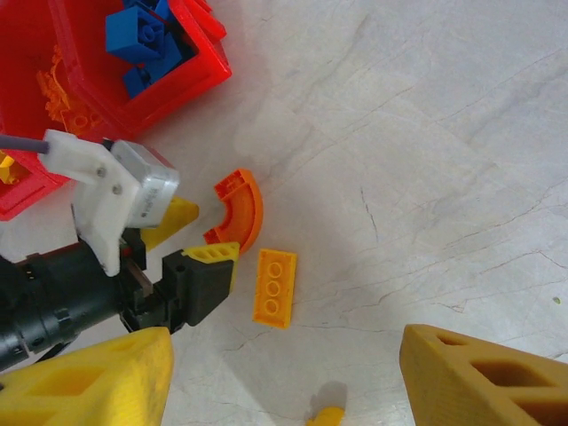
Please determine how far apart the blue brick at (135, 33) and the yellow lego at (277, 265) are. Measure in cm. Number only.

23.1

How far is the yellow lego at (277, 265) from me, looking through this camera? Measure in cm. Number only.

29.8

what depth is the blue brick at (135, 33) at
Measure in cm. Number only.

29.2

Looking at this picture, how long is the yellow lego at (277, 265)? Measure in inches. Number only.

2.5

